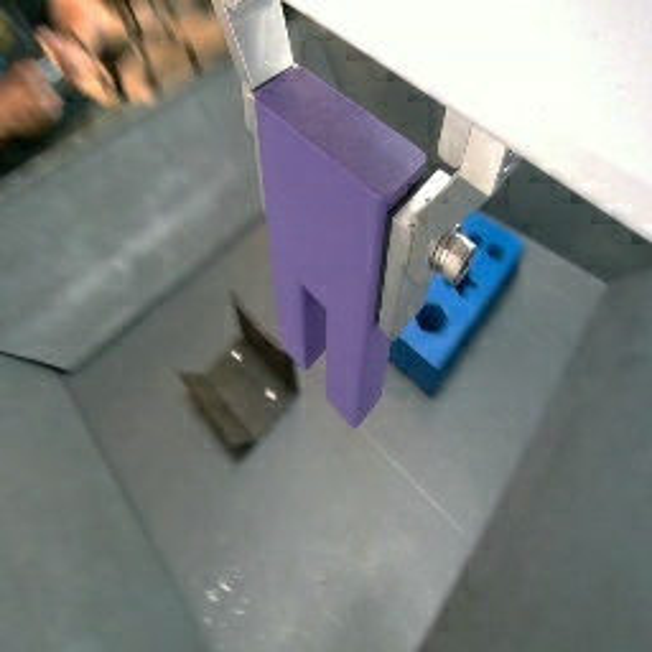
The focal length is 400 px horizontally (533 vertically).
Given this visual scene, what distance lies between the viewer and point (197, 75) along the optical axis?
714 millimetres

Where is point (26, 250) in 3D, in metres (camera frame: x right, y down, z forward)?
(-0.426, -0.082, 0.575)

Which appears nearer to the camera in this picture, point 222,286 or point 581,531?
point 581,531

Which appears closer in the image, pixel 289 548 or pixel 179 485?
pixel 289 548

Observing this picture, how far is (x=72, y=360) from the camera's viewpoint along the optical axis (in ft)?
1.942

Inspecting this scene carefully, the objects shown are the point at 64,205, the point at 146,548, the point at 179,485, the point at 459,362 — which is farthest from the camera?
the point at 64,205

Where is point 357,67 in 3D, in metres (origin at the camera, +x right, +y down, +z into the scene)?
(0.078, -0.383, 0.780)

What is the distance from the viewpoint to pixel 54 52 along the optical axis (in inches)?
43.18

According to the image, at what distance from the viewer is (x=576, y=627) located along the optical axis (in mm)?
294

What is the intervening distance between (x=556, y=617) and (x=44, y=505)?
49.1 centimetres

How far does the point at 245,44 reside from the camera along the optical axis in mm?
119

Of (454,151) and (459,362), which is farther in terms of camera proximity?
(459,362)

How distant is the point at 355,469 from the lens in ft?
1.579

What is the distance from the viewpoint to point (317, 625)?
1.318 feet

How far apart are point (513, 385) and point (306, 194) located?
18.97 inches

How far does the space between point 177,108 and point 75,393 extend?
39.1cm

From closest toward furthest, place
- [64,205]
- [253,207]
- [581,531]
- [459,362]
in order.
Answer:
[581,531] → [459,362] → [64,205] → [253,207]

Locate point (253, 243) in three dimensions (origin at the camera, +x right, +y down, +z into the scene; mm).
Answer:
(-115, -110, 705)

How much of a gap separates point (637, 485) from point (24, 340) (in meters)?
0.741

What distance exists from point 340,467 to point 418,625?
151mm

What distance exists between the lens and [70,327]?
1.946 ft

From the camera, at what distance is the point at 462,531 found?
17.14 inches

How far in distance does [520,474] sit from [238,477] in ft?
1.087
